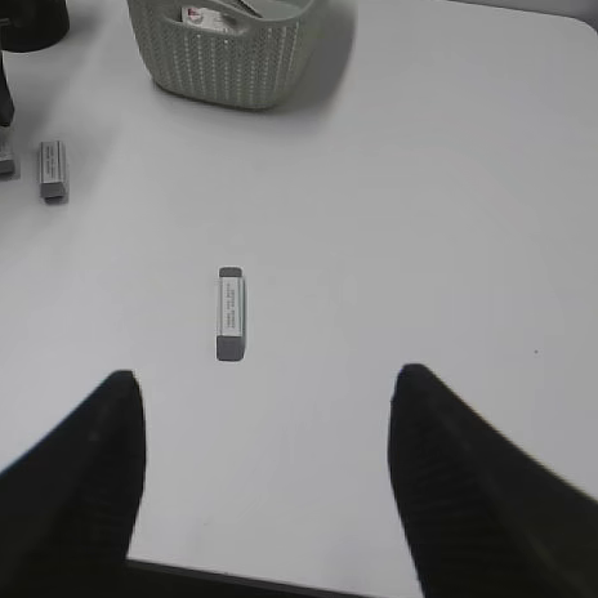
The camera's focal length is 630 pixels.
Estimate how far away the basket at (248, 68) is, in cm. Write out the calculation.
Physical size ≈ 13.5 cm
Edge pixels: (141, 53), (311, 53)
Apparent size = 311 - 141 = 170 px
Distance from the camera = focal length * physical size / apparent size = 630 * 13.5 / 170 = 50.0 cm
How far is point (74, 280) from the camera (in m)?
0.410
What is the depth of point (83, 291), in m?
0.405
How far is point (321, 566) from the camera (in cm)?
31.6
